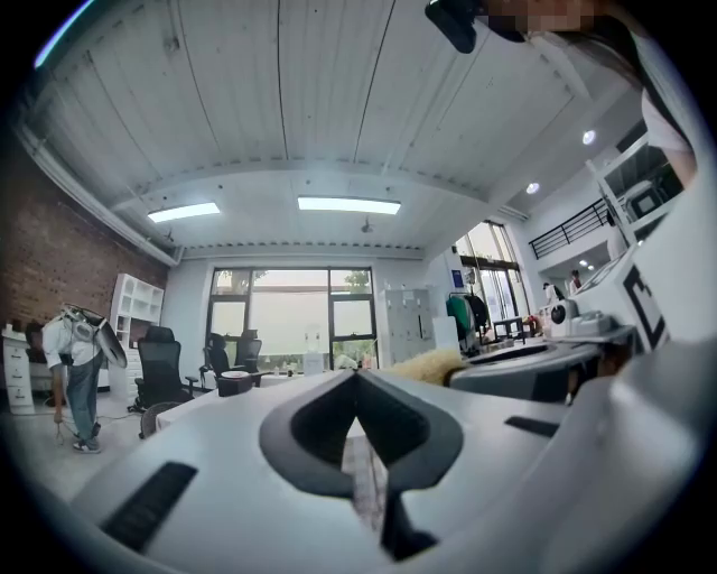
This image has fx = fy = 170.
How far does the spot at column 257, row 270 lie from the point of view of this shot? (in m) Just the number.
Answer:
3.35
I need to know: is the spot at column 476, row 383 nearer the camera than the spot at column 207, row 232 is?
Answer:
Yes.
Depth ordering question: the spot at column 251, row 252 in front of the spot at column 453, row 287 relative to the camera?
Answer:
Yes.
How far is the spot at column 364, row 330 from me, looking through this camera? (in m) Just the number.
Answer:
3.34
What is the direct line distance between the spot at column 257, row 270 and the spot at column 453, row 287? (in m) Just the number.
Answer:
4.39
